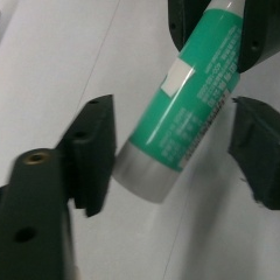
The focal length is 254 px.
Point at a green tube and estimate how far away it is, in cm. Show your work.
Position in the image: (190, 105)
Endpoints: (164, 82), (217, 114)
Span in the image = √((217 − 164)² + (114 − 82)²) = 62 px
Actual span ≈ 2.3 cm
Depth = focal length × actual span / span in the image = 254 × 2.3 / 62 = 9.4 cm
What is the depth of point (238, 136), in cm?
9.3
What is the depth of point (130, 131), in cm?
15.5
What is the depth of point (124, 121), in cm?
15.8
